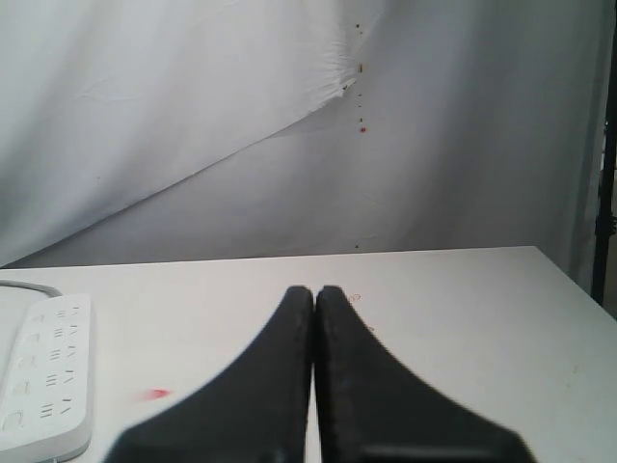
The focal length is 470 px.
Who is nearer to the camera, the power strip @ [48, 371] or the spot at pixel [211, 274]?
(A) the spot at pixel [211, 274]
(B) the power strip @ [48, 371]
B
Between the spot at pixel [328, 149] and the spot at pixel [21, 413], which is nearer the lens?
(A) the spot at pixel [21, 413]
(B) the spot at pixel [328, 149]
A
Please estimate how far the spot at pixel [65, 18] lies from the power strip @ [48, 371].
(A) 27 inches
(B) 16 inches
A
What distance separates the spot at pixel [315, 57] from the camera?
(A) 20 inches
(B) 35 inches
B
